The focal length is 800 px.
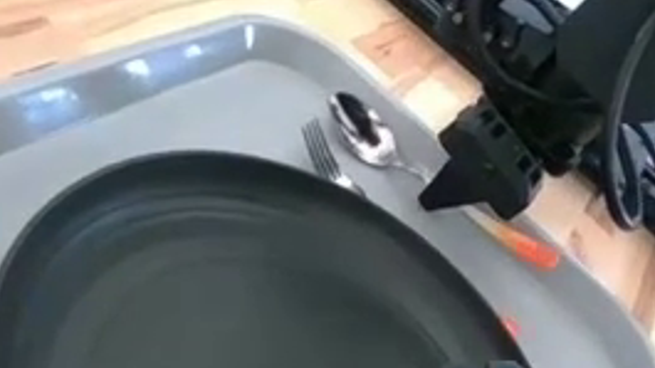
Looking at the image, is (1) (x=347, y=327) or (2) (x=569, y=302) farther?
(2) (x=569, y=302)

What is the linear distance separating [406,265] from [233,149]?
0.116 meters

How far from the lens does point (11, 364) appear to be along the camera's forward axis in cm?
28.3

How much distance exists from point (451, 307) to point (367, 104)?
181mm

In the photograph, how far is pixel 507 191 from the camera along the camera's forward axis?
1.314ft

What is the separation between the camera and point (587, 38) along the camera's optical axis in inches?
14.41

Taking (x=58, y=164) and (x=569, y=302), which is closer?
(x=58, y=164)

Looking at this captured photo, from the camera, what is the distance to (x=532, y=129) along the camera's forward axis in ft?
1.356

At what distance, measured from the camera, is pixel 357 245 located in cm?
42.1

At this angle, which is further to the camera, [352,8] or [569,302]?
[352,8]

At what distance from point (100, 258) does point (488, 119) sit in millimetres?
197

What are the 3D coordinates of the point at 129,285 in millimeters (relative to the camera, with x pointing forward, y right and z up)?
(342, -82, -43)

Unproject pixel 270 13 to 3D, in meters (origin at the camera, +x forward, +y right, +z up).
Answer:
(0.577, -0.037, 0.117)

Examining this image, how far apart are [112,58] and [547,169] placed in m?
0.232

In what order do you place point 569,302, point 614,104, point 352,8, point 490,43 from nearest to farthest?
point 614,104, point 490,43, point 569,302, point 352,8

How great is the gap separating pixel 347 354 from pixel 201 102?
175 mm

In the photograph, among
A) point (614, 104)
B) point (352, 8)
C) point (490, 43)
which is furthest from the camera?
point (352, 8)

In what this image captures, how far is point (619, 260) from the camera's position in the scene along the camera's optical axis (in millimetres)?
594

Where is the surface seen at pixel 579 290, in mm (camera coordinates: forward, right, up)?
(512, 167, -70)

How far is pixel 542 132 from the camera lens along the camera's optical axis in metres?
0.413

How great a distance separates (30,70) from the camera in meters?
0.411

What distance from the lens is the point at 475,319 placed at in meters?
0.409

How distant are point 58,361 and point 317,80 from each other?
0.295 metres
